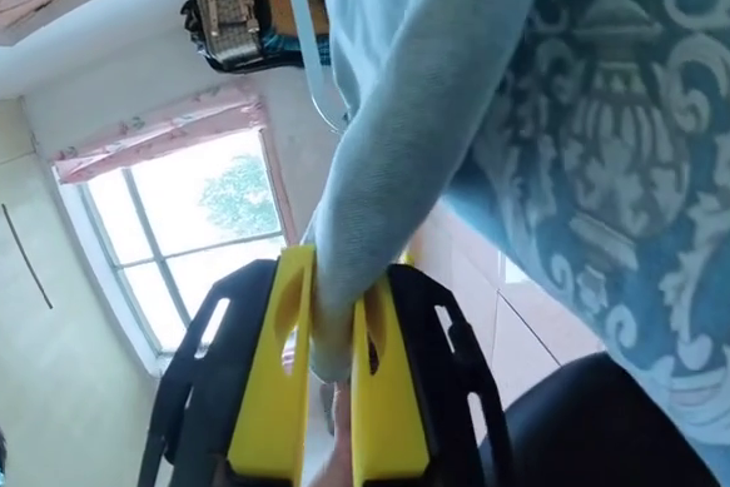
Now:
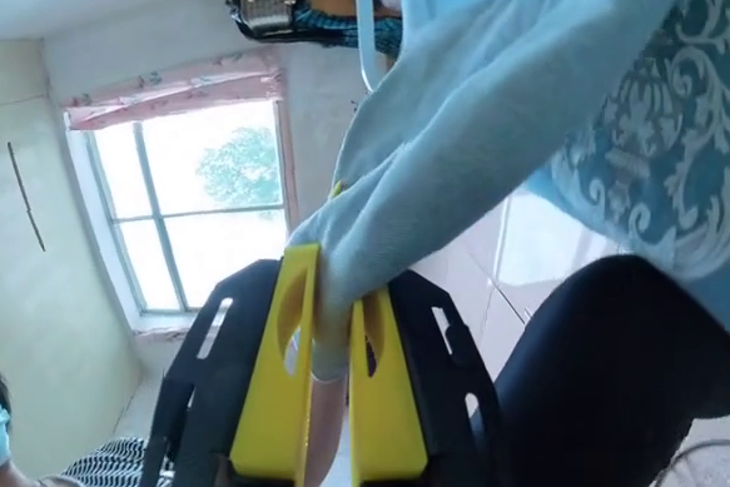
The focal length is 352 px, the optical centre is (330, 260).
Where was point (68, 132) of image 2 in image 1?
[60, 185]
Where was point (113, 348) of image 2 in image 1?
[131, 394]
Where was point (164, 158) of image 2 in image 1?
[159, 198]
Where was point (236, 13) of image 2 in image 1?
[203, 48]
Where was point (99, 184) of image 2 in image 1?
[98, 233]
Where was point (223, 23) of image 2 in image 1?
[194, 59]
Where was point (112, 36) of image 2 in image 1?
[89, 87]
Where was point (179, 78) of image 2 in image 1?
[161, 119]
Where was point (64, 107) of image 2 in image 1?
[52, 161]
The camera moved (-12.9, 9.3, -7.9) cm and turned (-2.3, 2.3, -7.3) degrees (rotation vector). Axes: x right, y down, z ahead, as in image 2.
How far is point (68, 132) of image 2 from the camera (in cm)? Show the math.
Same point in image 1: (60, 185)
Lens distortion: too large to triangulate
Depth by eye ≈ 359.9 cm
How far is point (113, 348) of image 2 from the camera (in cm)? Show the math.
Same point in image 1: (131, 394)
Lens distortion: too large to triangulate
Depth by eye ≈ 478.5 cm
